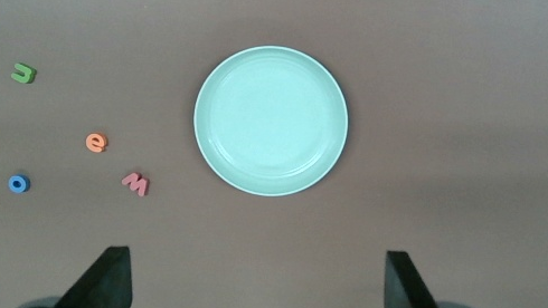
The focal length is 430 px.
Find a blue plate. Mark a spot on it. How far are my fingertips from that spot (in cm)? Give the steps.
Where the fingertips would meet: at (261, 259), depth ~ 16.4 cm
Blue plate: at (271, 108), depth ~ 57.6 cm
Forward = object depth - fingertip depth = 57.6 - 16.4 = 41.2 cm
Right of the fingertips ~ -1.4 cm
Down from the fingertips ~ -5.1 cm
Total distance = sqrt(forward**2 + right**2 + down**2) = sqrt(41.2**2 + (-1.4)**2 + (-5.1)**2) = 41.5 cm
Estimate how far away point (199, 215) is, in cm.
61.1
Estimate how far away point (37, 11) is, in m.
0.569
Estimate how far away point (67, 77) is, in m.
0.582
